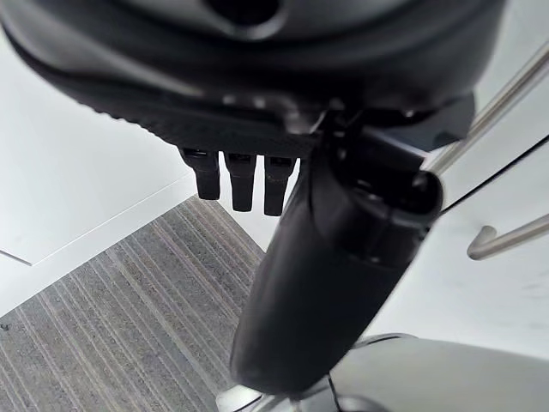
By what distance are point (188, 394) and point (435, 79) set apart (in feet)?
2.058

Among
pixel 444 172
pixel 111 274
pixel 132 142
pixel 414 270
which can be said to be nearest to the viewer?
pixel 444 172

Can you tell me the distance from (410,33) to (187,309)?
61.8 cm

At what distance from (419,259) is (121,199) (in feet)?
1.839

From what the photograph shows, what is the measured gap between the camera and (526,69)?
0.111 m

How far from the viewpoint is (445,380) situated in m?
0.066

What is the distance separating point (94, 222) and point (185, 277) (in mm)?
214

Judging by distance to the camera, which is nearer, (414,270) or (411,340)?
(411,340)

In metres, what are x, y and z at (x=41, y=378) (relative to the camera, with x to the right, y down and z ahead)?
(-0.457, 0.303, 0.477)

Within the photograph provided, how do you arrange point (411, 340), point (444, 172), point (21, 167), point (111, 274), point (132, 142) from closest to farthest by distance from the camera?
point (411, 340) → point (444, 172) → point (21, 167) → point (132, 142) → point (111, 274)

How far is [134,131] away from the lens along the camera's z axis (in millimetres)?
443

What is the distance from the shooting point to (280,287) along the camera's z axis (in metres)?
0.060

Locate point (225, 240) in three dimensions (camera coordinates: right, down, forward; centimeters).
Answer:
(-15.1, 6.2, 64.3)

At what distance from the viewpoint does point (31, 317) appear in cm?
51.2

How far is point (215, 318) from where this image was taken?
0.566 metres

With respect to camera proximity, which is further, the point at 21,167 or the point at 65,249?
the point at 65,249

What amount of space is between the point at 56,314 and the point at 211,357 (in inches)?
12.73

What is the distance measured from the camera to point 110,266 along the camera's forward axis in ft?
1.884

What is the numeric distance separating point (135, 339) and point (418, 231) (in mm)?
631

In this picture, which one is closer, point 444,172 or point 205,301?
point 444,172

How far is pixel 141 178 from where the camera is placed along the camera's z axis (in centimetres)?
53.6

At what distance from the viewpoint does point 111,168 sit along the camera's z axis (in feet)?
1.542

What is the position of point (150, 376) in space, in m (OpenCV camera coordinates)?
(-0.264, 0.312, 0.506)
